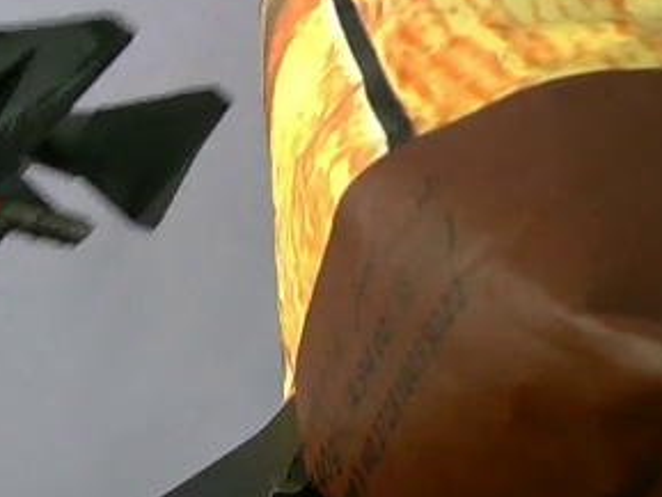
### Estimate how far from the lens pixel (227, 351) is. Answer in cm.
~80.5 cm

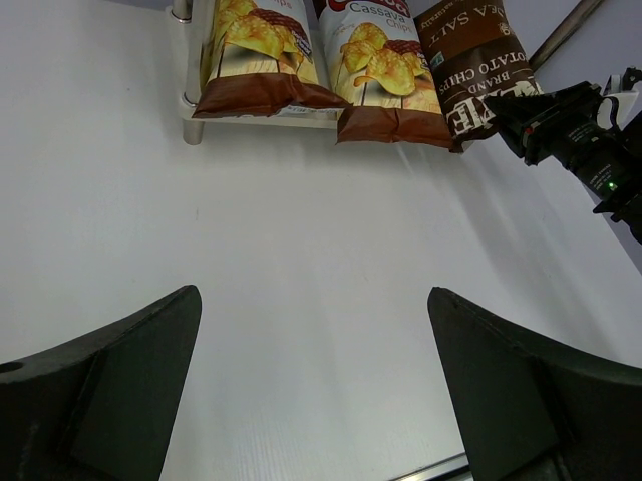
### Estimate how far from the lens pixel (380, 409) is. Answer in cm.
~41.5 cm

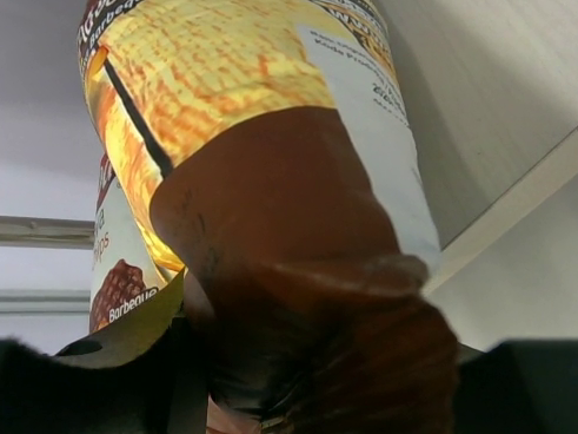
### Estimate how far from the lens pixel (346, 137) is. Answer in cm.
~8.6 cm

